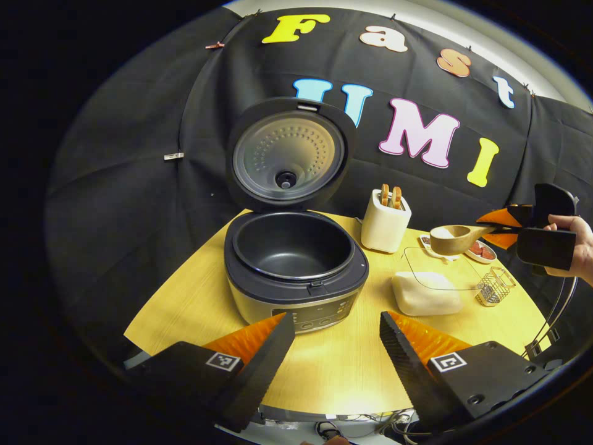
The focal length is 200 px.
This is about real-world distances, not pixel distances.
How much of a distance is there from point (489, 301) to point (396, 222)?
402 mm

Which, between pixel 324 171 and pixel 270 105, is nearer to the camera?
pixel 270 105

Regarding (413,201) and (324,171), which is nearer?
(324,171)

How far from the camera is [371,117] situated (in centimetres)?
64.3

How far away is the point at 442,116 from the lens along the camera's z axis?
0.548 m

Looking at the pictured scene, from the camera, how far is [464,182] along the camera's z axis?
0.649 meters

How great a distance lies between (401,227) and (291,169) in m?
0.369

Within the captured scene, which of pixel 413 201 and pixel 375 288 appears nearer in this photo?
pixel 375 288

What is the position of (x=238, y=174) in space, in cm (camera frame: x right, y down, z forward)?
(-11.0, -9.9, 34.5)

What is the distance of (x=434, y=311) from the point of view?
31.3 centimetres

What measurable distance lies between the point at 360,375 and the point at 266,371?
0.261m

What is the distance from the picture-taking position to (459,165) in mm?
625

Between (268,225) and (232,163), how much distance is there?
0.154 metres

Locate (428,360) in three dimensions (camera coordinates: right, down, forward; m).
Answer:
(0.058, 0.076, 0.055)

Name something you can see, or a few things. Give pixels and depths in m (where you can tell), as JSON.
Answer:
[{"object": "rice-filled spoon", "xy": [455, 238]}, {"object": "holder", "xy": [385, 224], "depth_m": 0.519}, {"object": "cooker", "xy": [296, 272]}]

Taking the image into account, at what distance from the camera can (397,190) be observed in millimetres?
534

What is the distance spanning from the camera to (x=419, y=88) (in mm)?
517

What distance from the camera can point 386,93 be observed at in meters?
0.574
